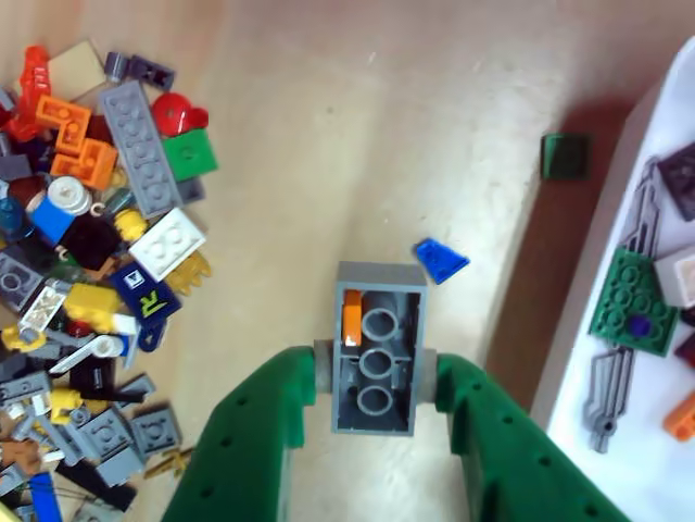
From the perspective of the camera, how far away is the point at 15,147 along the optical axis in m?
0.203

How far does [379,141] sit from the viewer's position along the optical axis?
0.690 ft

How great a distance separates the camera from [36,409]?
0.210m

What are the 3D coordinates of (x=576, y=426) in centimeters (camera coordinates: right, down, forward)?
(13.4, 9.3, 21.9)

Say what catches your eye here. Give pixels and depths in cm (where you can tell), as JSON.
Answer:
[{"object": "white bin", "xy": [635, 479], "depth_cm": 21.8}, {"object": "grey three-stud Lego brick", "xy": [377, 348]}]

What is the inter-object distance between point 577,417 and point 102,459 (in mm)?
279

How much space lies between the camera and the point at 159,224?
204 millimetres

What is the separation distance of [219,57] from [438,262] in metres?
0.166

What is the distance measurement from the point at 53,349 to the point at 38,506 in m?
0.107

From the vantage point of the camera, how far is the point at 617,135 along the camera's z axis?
20.2cm

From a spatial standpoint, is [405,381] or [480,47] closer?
[405,381]

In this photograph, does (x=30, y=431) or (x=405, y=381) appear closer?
(x=405, y=381)

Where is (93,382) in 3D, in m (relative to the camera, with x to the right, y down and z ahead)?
(-0.145, 0.067, 0.217)

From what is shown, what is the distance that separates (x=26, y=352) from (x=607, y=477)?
0.341 metres

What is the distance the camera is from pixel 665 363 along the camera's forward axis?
0.684ft

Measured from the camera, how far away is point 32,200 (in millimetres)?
202

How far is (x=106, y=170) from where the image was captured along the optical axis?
0.660ft
